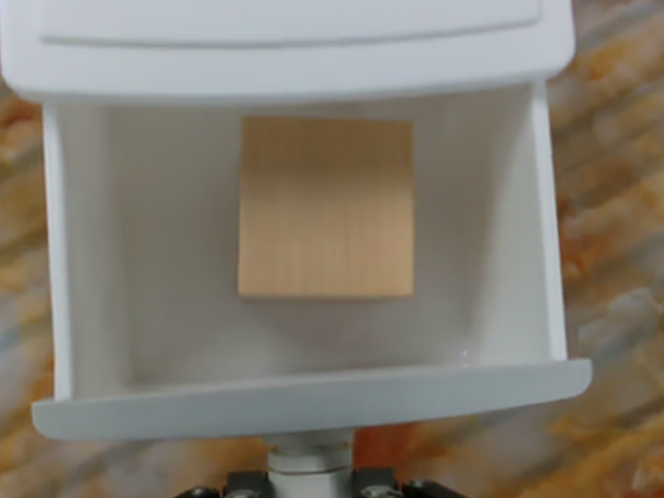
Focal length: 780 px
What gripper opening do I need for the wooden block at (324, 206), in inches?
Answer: Looks like 2.3 in.
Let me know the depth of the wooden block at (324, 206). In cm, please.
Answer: Close to 26.7 cm.
